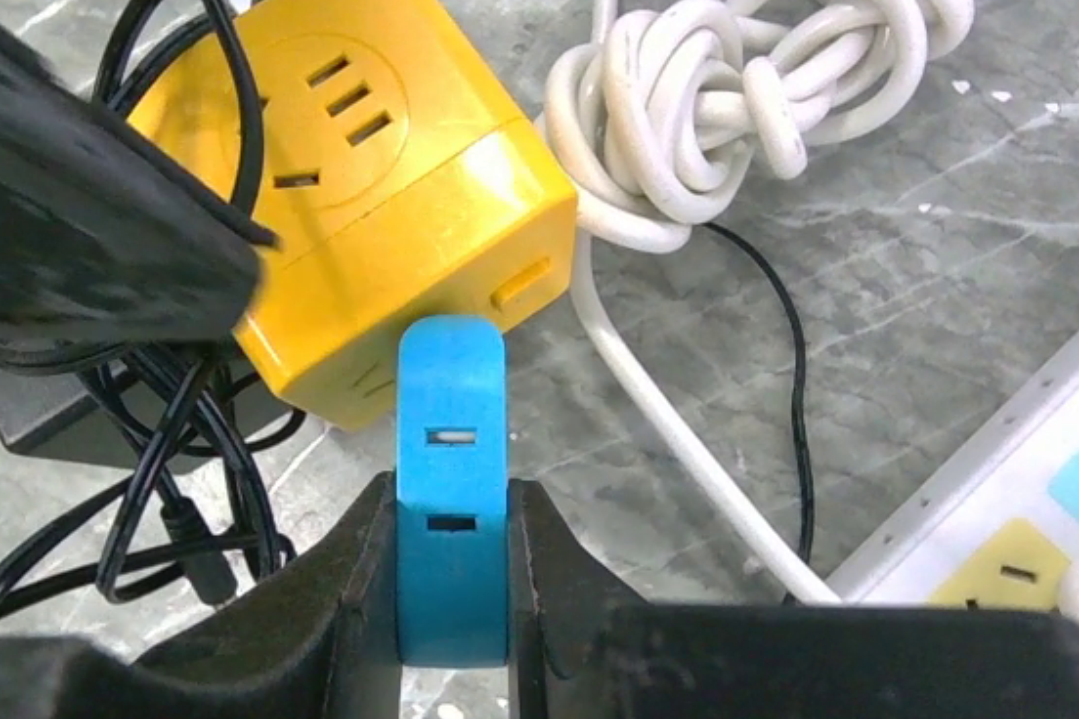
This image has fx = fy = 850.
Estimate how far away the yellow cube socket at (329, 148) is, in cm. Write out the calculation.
True size ≈ 6.0 cm
Endpoints: (242, 17), (438, 314)
Size in the image = √((438 − 242)² + (314 − 17)²) = 356 px
Depth = focal length × true size ÷ size in the image = 850 × 6.0 ÷ 356 = 14.3 cm
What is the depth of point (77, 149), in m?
0.054
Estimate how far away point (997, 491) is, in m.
0.196
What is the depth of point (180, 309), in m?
0.073
